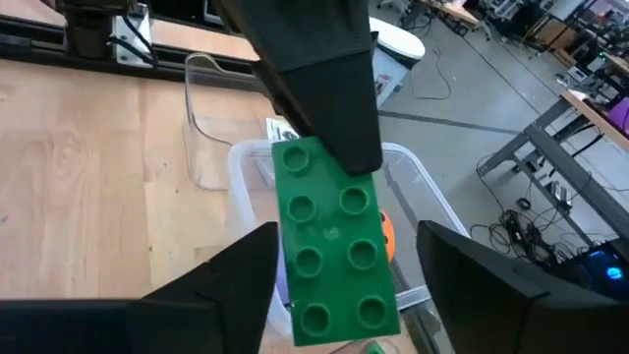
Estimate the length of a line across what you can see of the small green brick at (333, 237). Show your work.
Actual span ≈ 3.0 cm
Edges: (283, 244), (382, 232)
Apparent span = sqrt((382 - 283)^2 + (244 - 232)^2) = 100 px
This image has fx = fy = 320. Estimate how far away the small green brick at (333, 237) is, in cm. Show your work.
Distance = focal length * actual span / apparent span = 320 * 3.0 / 100 = 9.6 cm
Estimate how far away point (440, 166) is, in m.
2.433
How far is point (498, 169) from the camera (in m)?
2.814
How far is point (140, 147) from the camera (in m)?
0.427
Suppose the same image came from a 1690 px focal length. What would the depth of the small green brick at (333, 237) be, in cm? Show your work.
Distance = focal length * actual span / apparent span = 1690 * 3.0 / 100 = 50.7 cm
